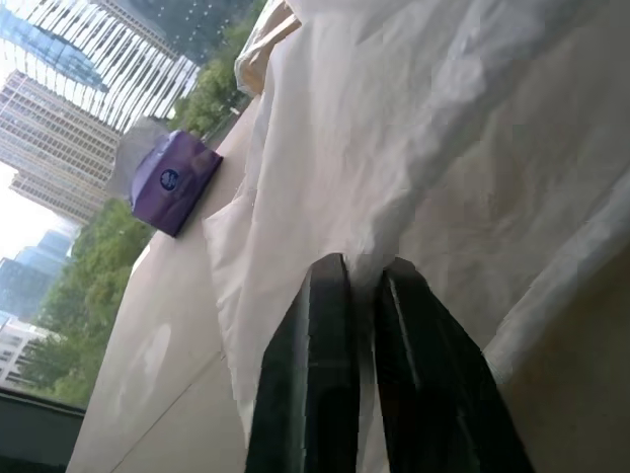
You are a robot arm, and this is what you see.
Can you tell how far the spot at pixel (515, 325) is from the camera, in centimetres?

9.5 centimetres

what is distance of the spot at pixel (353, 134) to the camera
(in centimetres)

14.5 centimetres

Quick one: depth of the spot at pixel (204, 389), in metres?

0.271 metres

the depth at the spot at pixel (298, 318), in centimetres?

7.0 centimetres

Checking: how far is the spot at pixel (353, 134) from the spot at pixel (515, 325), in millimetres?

84 millimetres

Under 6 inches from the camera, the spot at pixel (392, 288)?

Yes

